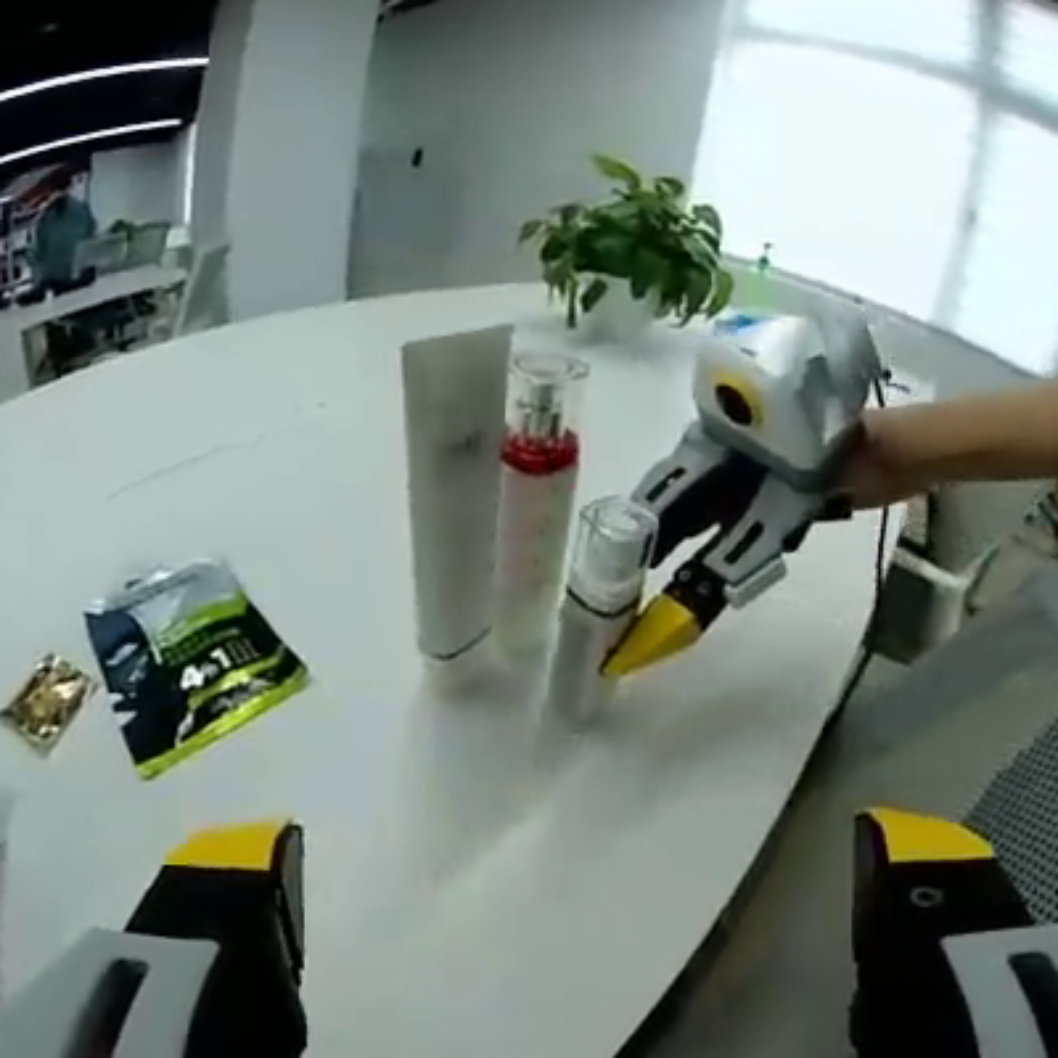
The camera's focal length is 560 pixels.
the small white bottle at (617, 530) physical width ... 3.2 cm
the small white bottle at (617, 530) depth value ... 22.8 cm
